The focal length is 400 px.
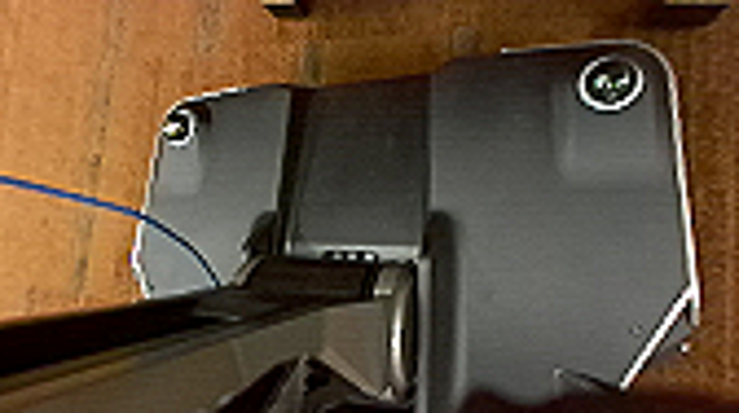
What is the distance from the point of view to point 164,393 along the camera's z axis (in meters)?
0.15

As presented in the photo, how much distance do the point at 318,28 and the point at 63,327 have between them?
76.0 cm

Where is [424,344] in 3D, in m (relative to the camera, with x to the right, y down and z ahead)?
(0.052, 0.131, 0.374)

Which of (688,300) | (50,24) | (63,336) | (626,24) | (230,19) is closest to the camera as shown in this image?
(63,336)

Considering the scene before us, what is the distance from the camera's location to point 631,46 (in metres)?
0.39

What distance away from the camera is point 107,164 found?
998 mm

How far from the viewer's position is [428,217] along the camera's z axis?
1.358ft

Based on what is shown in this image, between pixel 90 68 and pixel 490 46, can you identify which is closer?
pixel 490 46

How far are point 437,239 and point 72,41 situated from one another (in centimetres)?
122.9

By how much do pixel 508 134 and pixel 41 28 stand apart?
139.2cm

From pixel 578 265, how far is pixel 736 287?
0.37 metres

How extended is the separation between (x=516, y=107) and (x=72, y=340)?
0.40 m

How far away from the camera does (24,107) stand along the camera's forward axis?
1.13 metres

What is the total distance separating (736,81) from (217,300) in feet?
2.44

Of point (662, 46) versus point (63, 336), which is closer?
point (63, 336)

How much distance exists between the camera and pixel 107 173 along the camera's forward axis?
3.265 ft

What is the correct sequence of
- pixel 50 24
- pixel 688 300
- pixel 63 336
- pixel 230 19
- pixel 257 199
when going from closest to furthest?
1. pixel 63 336
2. pixel 688 300
3. pixel 257 199
4. pixel 230 19
5. pixel 50 24

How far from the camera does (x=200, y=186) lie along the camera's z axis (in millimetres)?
540

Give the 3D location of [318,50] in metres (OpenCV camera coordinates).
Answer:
(-0.102, -0.322, 0.819)

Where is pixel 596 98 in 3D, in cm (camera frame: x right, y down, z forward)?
(21.8, -10.4, 38.1)

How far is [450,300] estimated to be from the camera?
0.39 meters

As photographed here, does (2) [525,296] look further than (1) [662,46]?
No

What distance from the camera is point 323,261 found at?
36.6 centimetres
